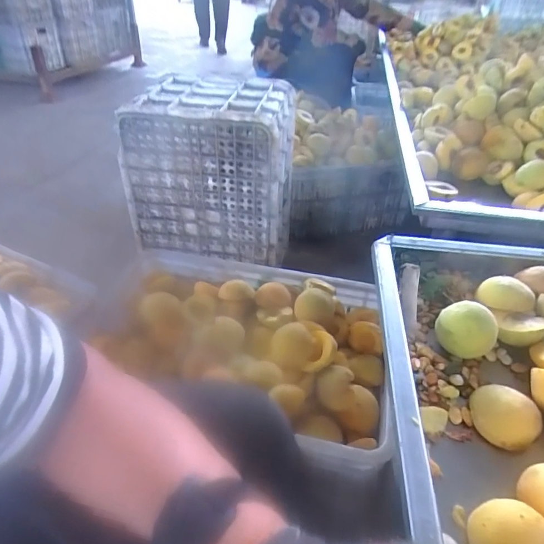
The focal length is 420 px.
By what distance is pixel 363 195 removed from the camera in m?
1.338

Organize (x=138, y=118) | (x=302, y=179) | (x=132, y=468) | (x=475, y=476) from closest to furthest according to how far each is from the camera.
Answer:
(x=132, y=468) < (x=475, y=476) < (x=138, y=118) < (x=302, y=179)

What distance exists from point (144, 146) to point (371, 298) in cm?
60.3

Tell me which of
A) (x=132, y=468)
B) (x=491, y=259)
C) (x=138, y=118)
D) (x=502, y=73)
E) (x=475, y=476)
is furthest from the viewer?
(x=502, y=73)

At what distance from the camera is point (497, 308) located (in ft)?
1.689

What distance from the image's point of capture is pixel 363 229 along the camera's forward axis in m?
1.420

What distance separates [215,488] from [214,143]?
0.784 m

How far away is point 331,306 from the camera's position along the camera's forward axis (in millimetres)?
760

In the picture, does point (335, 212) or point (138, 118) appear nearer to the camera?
point (138, 118)

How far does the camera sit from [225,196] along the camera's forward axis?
0.985 metres

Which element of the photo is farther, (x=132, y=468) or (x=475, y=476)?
(x=475, y=476)

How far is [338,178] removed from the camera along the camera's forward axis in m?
1.283

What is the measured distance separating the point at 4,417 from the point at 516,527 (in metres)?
0.358

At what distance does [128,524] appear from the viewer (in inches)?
9.61

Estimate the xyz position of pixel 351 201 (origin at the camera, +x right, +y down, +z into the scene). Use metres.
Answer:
(0.252, -0.226, 1.336)

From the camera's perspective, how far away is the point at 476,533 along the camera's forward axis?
0.322 metres

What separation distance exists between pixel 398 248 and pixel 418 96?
31.93 inches

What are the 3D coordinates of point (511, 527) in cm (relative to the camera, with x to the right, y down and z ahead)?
(17.8, 18.9, 31.2)

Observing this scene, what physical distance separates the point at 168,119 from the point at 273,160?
0.783ft

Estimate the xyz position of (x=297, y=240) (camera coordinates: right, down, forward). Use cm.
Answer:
(9.2, -11.5, 153.8)

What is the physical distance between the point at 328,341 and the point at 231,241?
48.4 centimetres

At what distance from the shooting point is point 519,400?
407 millimetres

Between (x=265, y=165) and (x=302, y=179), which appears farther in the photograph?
(x=302, y=179)
